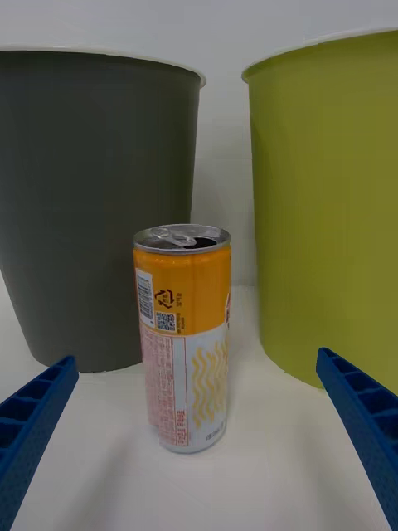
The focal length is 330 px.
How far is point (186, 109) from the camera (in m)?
0.233
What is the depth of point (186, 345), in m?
0.170
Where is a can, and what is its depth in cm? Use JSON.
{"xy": [184, 336], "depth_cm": 16.8}
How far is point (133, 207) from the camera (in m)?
0.227
